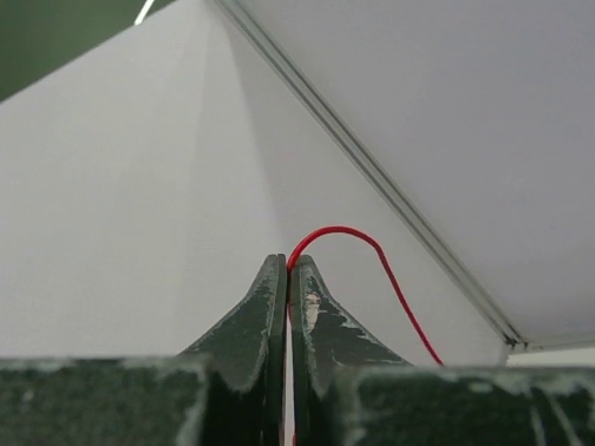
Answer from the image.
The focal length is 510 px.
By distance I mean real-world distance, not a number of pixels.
Operator: How long would a straight line from the spot at pixel (x=181, y=195) to the spot at pixel (x=509, y=286) be?
Robot: 67.0 centimeters.
Operator: Let me know the depth of the spot at pixel (x=459, y=21).
Robot: 74.1 centimeters.
Operator: Which has the larger depth value, the spot at pixel (x=204, y=23) or the spot at pixel (x=72, y=295)?
Robot: The spot at pixel (x=204, y=23).
Operator: Estimate how far from the lens the spot at pixel (x=388, y=286) is.
Robot: 95.8 centimeters.
Operator: Okay, the spot at pixel (x=181, y=195) versus the spot at pixel (x=509, y=286): which one's closer to the camera?
Robot: The spot at pixel (x=181, y=195).
Operator: From the viewpoint of this shot, is the spot at pixel (x=583, y=320) under 68 centimeters away? (Y/N)
Robot: N.
